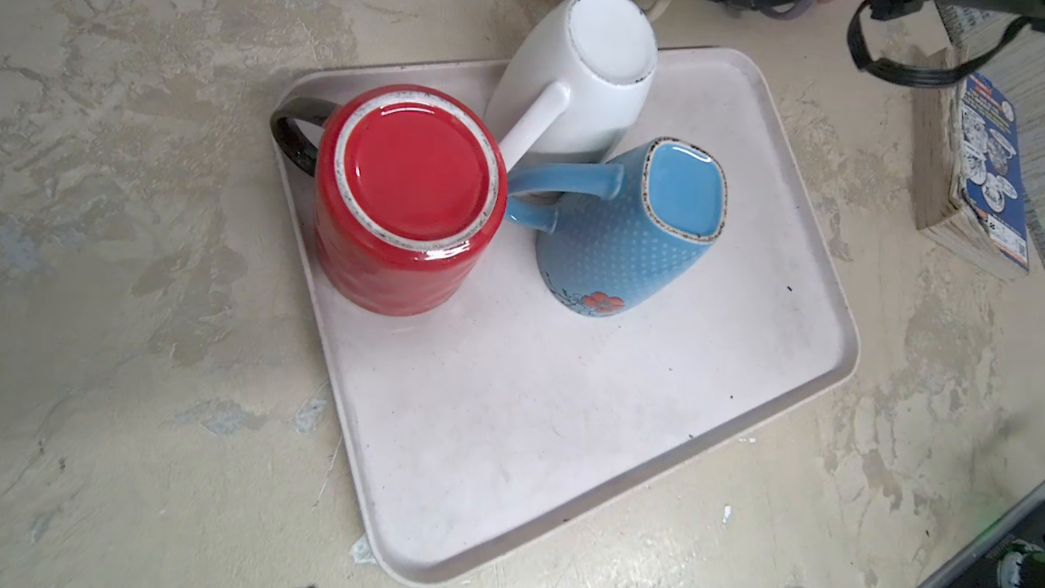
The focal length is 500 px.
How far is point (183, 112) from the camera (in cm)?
25.6
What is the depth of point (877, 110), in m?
0.47
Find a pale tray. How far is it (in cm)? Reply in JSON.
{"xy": [560, 425], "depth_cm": 29.7}
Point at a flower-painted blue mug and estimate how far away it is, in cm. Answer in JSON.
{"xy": [637, 230], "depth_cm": 24.3}
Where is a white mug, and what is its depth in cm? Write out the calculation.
Pixel: (591, 75)
Opposite edges: (521, 44), (628, 129)
Apparent size = √((628 - 521)² + (129 - 44)²) = 137 px
Physical size ≈ 6.9 cm
Depth = focal length · physical size / apparent size = 500 · 6.9 / 137 = 25.2 cm
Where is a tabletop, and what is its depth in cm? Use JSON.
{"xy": [54, 255], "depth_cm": 22.8}
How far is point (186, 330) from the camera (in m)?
0.24
